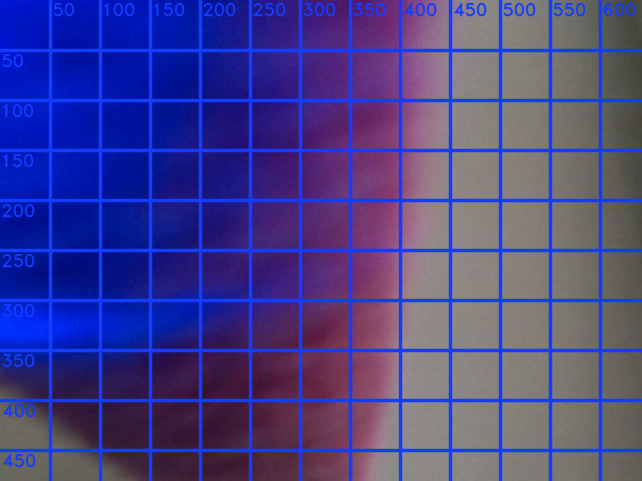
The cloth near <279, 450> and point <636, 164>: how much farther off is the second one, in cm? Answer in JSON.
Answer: {"value_cm": 30.9}
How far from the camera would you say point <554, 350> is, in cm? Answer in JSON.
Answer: {"value_cm": 50.0}
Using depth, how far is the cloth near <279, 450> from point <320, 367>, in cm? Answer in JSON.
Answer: {"value_cm": 4.3}
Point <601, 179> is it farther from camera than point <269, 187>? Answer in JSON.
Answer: {"value": true}
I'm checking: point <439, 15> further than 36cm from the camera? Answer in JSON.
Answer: {"value": true}
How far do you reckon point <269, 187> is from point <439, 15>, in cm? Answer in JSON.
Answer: {"value_cm": 48.2}
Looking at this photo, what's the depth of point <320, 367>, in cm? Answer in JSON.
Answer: {"value_cm": 28.8}
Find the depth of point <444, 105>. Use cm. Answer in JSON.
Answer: {"value_cm": 59.4}
